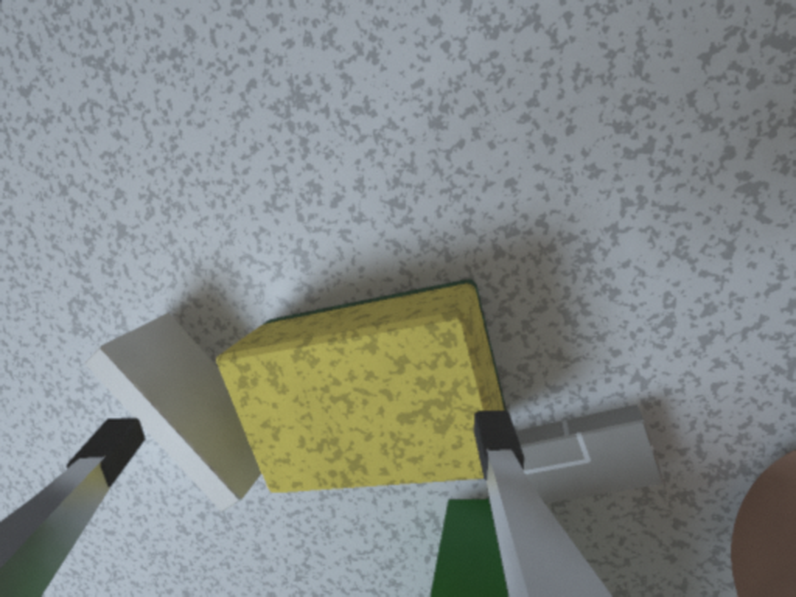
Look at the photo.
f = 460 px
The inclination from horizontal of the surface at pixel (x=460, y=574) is 90°.
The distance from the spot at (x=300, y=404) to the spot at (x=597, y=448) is 11 cm.
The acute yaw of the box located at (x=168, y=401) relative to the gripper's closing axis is 51°.
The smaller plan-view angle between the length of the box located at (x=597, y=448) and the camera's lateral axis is 24°.
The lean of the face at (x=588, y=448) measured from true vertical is 90°.
